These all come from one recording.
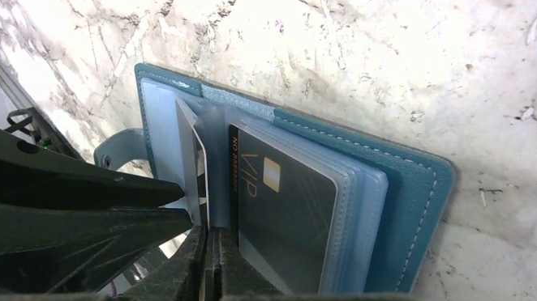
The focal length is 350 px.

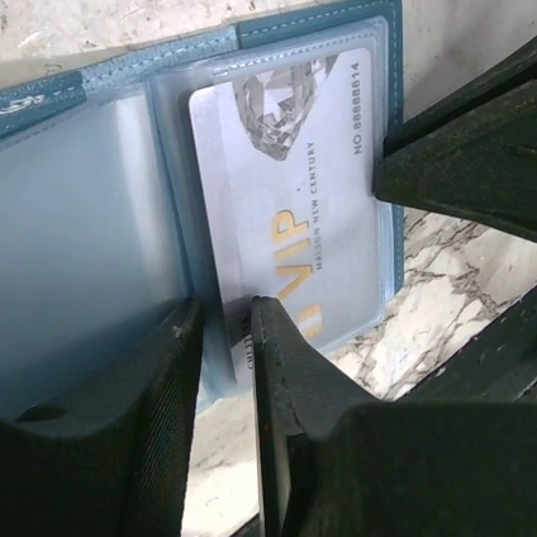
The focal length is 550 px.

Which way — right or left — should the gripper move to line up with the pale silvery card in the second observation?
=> right
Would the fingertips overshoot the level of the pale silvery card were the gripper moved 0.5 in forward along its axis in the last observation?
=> no
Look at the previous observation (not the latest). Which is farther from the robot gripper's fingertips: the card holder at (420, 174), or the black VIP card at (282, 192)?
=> the card holder
